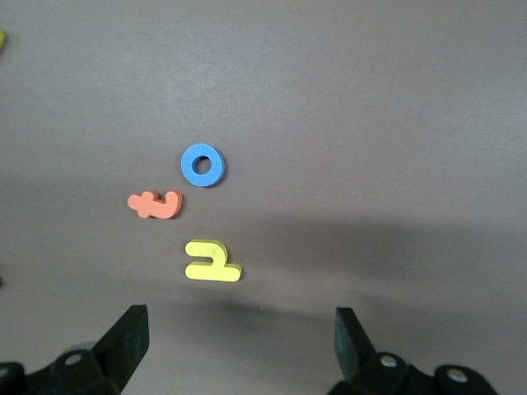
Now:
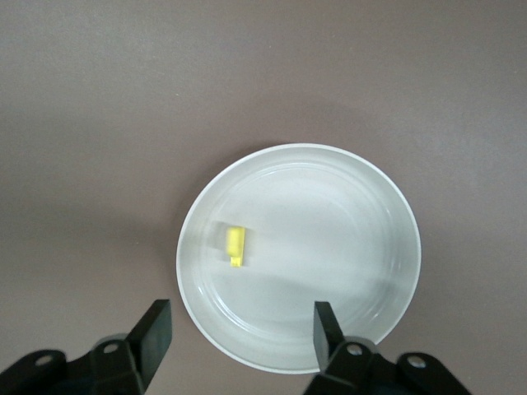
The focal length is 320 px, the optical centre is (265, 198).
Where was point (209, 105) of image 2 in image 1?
out of view
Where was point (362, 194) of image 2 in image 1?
out of view
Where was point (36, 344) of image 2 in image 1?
out of view
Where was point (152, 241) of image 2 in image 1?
out of view
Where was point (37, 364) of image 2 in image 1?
on the gripper
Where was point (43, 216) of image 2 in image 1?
[479, 238]
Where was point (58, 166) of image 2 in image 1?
[504, 164]
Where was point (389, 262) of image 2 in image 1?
out of view
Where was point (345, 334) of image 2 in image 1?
on the gripper
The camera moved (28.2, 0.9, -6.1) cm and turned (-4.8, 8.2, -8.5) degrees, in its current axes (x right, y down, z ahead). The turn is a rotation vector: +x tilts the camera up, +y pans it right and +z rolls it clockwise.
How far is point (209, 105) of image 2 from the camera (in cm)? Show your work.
In image 1: out of view, so can't triangulate
Depth by eye ≈ 25.4 cm
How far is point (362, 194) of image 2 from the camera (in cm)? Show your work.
In image 1: out of view, so can't triangulate
Depth by eye ≈ 26.1 cm
